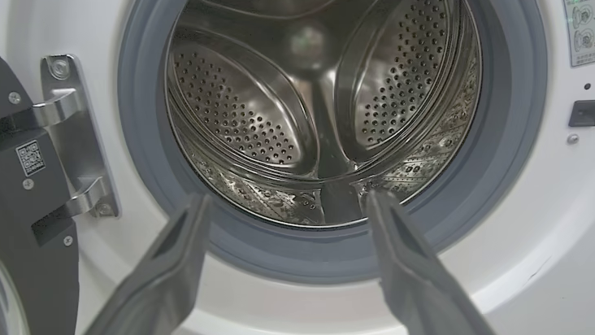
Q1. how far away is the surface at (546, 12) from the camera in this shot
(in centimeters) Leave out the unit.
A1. 29.6

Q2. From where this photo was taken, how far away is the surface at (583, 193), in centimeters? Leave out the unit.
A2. 35.9

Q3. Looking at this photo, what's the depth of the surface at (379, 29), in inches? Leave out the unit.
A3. 26.6

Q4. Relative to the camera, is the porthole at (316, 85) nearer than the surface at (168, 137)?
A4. no

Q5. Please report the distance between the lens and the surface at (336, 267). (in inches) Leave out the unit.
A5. 15.7

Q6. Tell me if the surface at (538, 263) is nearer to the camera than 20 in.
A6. yes

